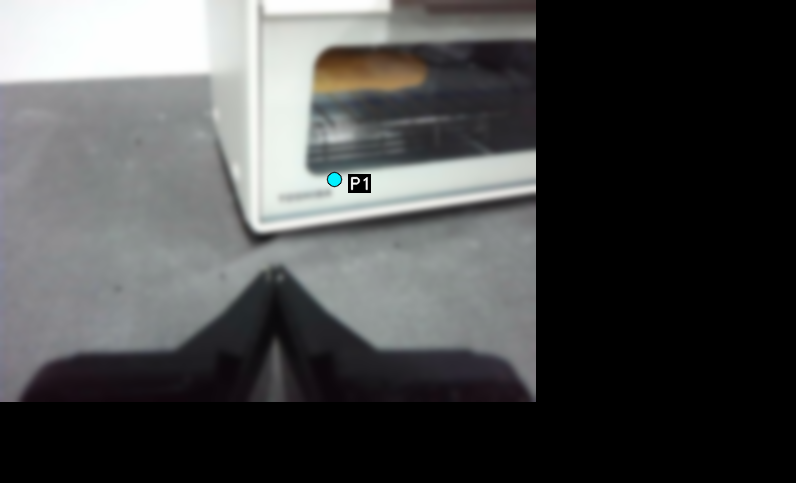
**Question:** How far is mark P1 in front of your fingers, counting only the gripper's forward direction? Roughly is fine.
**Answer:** 6 in

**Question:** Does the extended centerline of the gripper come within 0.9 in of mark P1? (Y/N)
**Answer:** N

